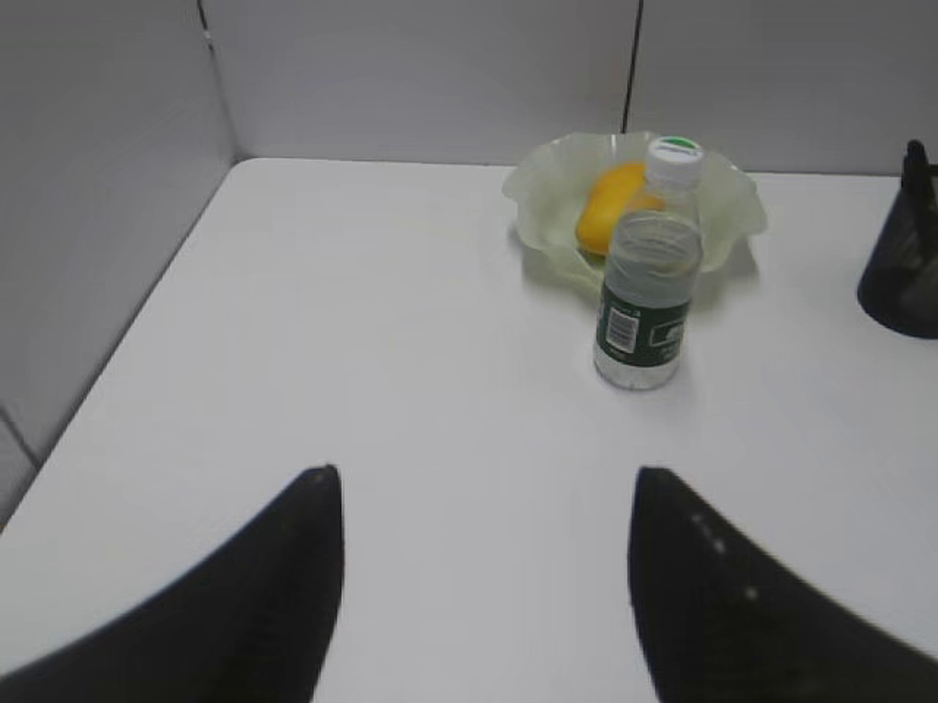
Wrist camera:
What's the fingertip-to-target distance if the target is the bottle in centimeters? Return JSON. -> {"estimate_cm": 34.1}
